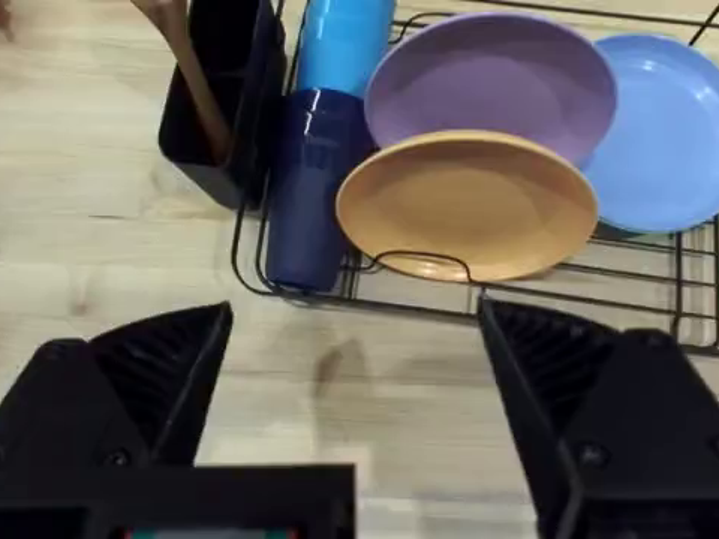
The range from the camera to the spot at (691, 38) is 0.525 meters.
The camera sees the spot at (89, 243) at a depth of 0.481 meters.
Depth-wise, of the spot at (484, 258) and the spot at (32, 44), the nearer is the spot at (484, 258).
The spot at (330, 238) lies at roughly 0.400 meters from the camera.
The real-world distance between the spot at (484, 258) and the spot at (691, 38) is approximately 0.315 meters.
